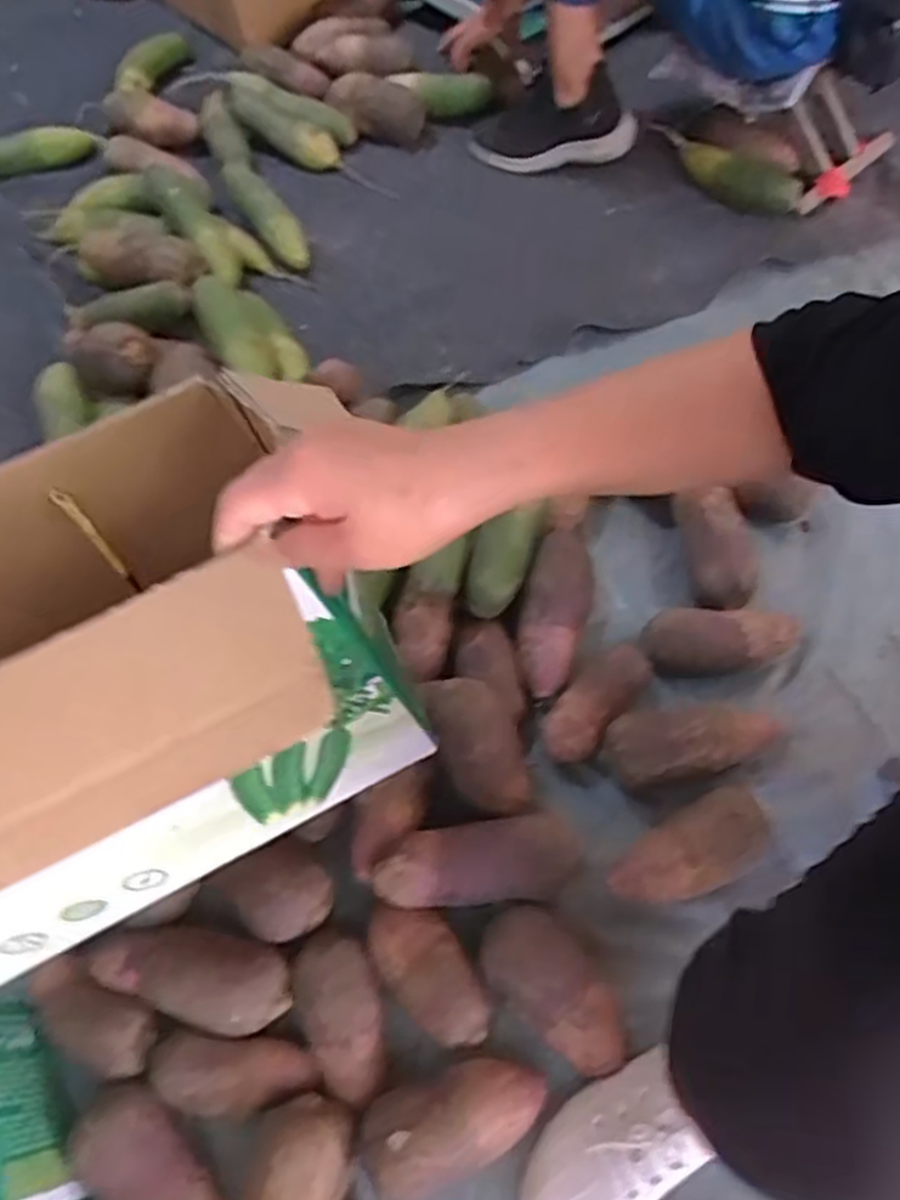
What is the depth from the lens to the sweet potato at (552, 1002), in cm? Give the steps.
Edges: (491, 919), (625, 1056)
Real size across the line of sight: about 16.2 cm
Size in the image = sqrt((625 - 491)^2 + (1056 - 919)^2) = 192 px
Focal length: about 800 px
Distance from the camera = focal length * real size / size in the image = 800 * 16.2 / 192 = 67.5 cm
